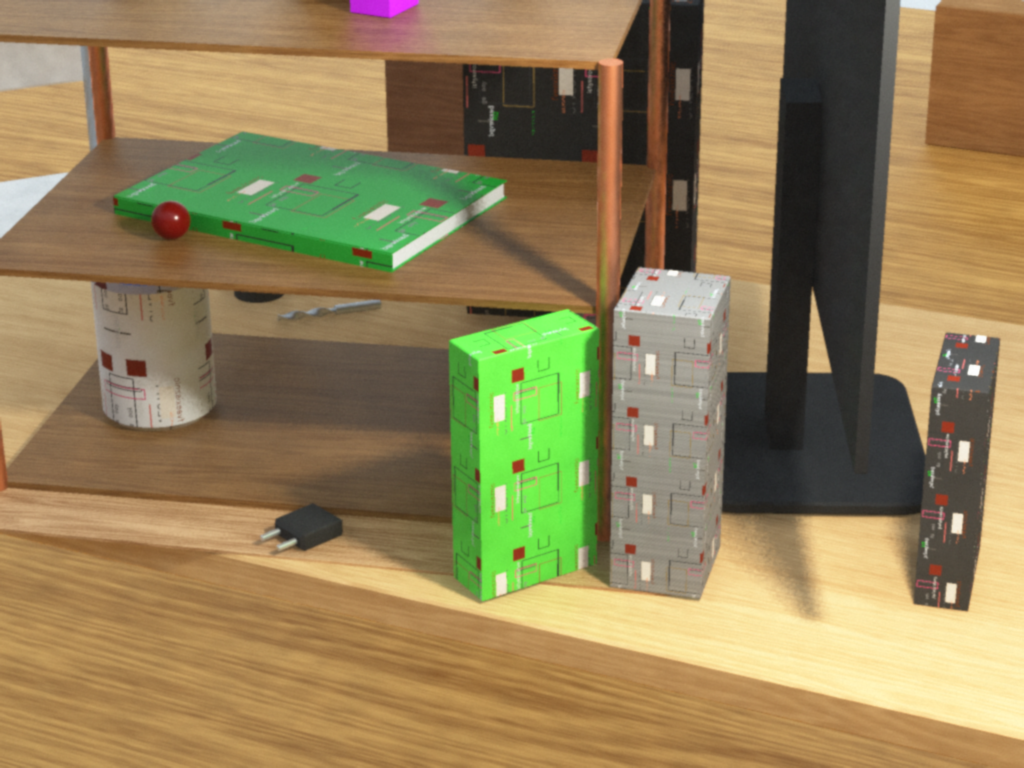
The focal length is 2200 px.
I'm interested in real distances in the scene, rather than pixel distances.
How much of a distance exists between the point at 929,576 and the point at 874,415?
0.261m

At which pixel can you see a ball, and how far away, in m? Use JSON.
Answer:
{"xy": [170, 220], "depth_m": 1.567}

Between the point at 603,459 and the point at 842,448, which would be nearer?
the point at 603,459

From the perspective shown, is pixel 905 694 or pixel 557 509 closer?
pixel 905 694

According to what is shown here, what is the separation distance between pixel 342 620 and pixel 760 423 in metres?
1.594

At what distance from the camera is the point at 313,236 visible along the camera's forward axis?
1549mm

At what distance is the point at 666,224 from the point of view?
183.5 centimetres

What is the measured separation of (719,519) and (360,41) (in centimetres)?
40.4

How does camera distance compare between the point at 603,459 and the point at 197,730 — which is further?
the point at 197,730

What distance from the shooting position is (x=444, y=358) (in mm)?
1801

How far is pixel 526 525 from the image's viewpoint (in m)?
1.461

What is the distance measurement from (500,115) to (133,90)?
3.751 metres

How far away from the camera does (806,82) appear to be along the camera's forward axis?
1563 millimetres

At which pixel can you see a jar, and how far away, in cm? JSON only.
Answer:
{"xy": [154, 354], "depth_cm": 165.1}

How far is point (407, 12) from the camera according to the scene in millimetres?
1501

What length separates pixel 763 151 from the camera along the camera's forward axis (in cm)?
498.4

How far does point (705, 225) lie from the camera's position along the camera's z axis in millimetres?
4575

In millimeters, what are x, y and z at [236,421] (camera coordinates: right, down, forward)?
(-212, 29, 1699)

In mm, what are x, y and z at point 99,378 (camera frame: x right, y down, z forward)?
(-332, -4, 1771)
